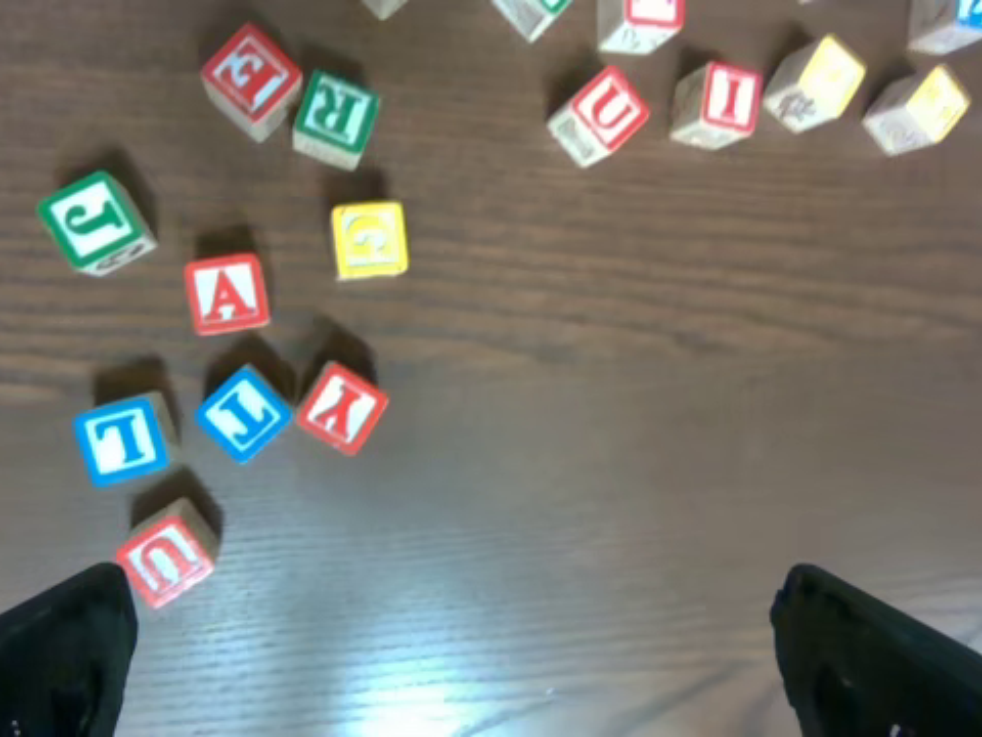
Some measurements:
Which is the far one, the block at column 91, row 218 or the red-faced cube at column 600, row 119?
Options: the red-faced cube | the block
the red-faced cube
Width across the red-faced cube at column 600, row 119, please.
Options: 0.17 meters | 0.08 meters | 0.04 meters
0.04 meters
Compute the norm of the vector from the block at column 91, row 218 to the red-faced cube at column 600, row 119.
Options: 0.22 meters | 1.75 meters | 0.88 meters | 0.44 meters
0.22 meters
